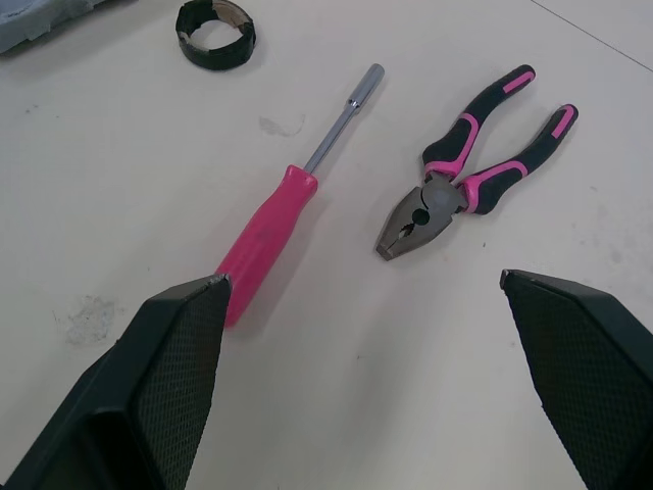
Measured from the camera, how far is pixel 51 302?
0.602 ft

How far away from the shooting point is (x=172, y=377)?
0.216 feet

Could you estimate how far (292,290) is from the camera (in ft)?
0.66

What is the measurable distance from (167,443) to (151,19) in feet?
0.83

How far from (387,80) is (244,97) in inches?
3.51

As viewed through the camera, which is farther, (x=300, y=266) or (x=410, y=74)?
(x=410, y=74)

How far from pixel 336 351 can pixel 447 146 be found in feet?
0.40

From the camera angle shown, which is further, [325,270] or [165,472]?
[325,270]

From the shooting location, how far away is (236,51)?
8.87 inches

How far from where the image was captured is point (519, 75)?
0.23m

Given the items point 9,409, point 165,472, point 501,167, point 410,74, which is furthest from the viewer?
point 410,74

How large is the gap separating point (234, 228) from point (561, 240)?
188 millimetres

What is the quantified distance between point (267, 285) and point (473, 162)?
0.14 meters

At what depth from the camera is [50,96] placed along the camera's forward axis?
0.21 m

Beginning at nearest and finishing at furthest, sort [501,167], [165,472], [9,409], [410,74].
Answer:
1. [165,472]
2. [9,409]
3. [501,167]
4. [410,74]

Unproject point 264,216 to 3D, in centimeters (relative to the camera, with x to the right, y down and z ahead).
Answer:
(-3.1, -1.4, 19.6)

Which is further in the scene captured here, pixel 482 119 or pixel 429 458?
pixel 482 119

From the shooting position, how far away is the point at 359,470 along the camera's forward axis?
0.584 ft

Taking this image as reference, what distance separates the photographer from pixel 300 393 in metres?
0.18

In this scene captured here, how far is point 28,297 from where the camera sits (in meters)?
0.18

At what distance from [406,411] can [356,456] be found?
0.03 metres

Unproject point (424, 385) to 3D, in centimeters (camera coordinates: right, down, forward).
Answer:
(4.7, 6.8, 19.4)

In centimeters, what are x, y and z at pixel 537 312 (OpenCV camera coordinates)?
(4.6, 1.5, 8.6)
